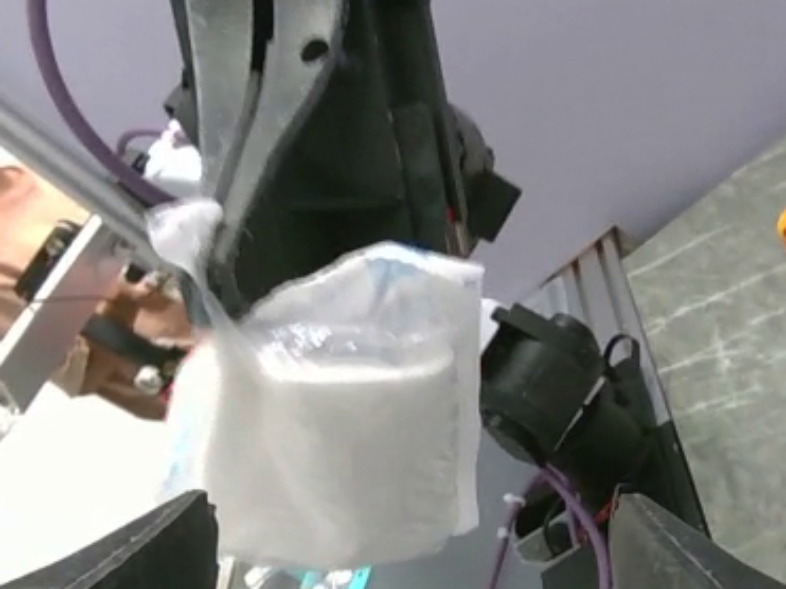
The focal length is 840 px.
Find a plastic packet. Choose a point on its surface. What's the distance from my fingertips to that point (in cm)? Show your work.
Where the fingertips would meet: at (414, 507), depth ≈ 14.9 cm
Plastic packet: at (323, 409), depth ≈ 17.4 cm
Ahead = object depth - fingertip depth = 17.4 - 14.9 = 2.5 cm
Right of the fingertips ≈ -2.0 cm
Down from the fingertips ≈ -1.7 cm
Distance = sqrt(ahead^2 + right^2 + down^2) = sqrt(2.5^2 + (-2.0)^2 + (-1.7)^2) = 3.6 cm
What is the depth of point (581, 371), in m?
0.520
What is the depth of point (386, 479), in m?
0.191
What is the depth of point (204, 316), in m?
0.173
